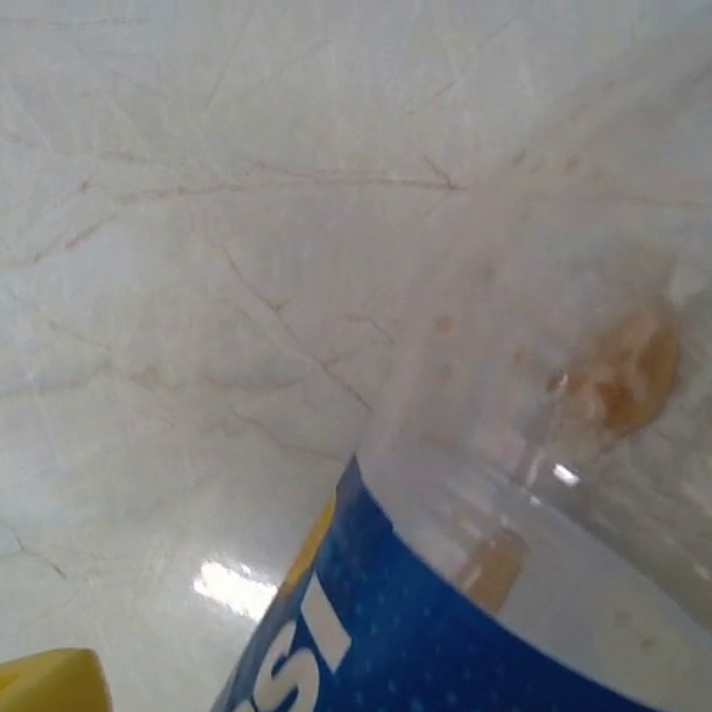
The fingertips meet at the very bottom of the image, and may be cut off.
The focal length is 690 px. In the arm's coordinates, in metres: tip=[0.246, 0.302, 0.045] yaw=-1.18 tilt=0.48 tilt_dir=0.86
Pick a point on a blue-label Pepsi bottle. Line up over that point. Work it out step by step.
Blue-label Pepsi bottle: at (565, 578)
Where the gripper would land: (427, 681)
Gap right in the picture ≈ 0.020 m
Gap up in the picture ≈ 0.021 m
Picture right, in the arm's axes = (cos(yaw), sin(yaw)) = (cos(-1.18), sin(-1.18)) = (0.381, -0.925)
Picture up, in the arm's axes = (-sin(yaw), cos(yaw)) = (0.925, 0.381)
Move = gap right * picture right + gap up * picture up = 0.020 * (0.381, -0.925) + 0.021 * (0.925, 0.381) = (0.027, -0.010) m
New position = tip + move = (0.246, 0.302) + (0.027, -0.010) = (0.273, 0.292) m
Length of the move = sqrt(0.027^2 + (-0.010)^2) = 0.029 m
Lined up to begin with (within 0.02 m)? 0.029 >= 0.02, so no
